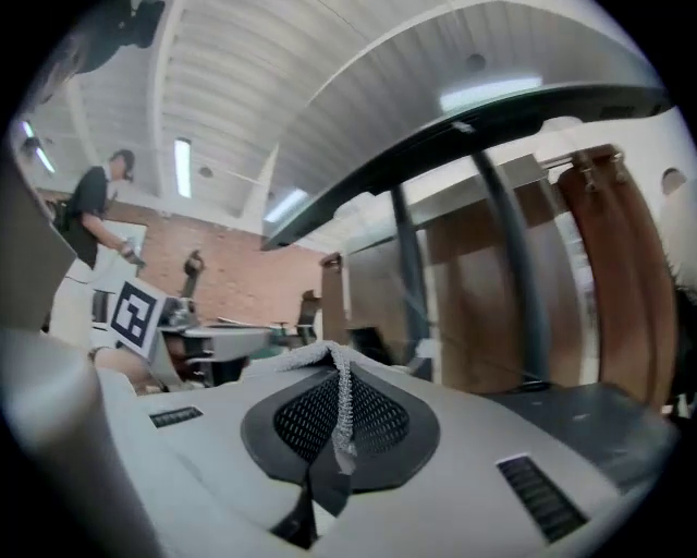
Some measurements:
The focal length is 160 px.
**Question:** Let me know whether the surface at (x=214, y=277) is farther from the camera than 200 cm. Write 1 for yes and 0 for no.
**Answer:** 1

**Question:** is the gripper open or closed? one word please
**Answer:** closed

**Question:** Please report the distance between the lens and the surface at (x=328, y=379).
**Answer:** Looks like 8.4 cm.

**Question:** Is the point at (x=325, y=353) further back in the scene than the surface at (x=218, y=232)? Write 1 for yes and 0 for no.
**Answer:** 0

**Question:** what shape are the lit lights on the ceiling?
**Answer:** long and straight, like bars

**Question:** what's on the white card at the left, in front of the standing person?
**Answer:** a black and white square marker

